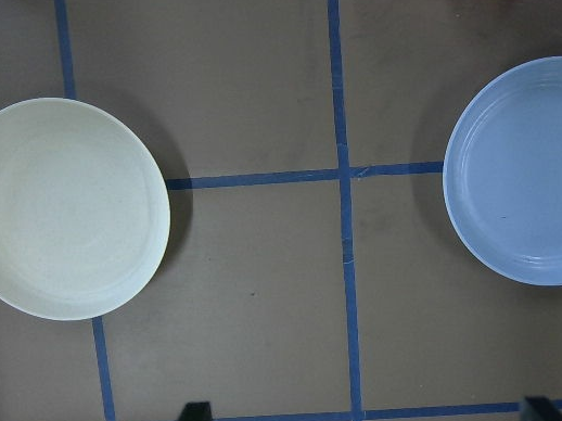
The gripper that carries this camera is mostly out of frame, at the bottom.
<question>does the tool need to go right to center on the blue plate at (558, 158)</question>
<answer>yes</answer>
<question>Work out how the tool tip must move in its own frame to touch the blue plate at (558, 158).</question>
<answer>right 20.1 centimeters, then up 9.4 centimeters, then forward 31.0 centimeters</answer>
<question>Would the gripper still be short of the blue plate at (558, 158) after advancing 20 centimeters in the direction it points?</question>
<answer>yes</answer>
